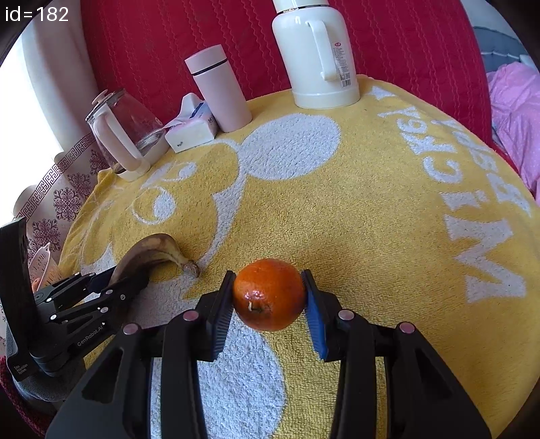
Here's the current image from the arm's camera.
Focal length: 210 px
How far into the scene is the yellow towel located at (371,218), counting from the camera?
Approx. 14.8 cm
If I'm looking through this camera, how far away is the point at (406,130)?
Approx. 20.1 cm
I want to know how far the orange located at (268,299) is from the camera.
Approx. 9.2 cm
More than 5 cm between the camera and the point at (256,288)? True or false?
True
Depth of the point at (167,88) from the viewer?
Approx. 60.6 cm
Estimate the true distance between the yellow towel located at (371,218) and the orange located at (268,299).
Approx. 10.5 cm
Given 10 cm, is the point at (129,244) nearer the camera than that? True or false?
False
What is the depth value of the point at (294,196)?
Approx. 18.8 cm
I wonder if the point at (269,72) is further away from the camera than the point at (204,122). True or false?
True
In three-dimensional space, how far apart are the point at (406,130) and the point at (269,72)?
Approx. 55.9 cm
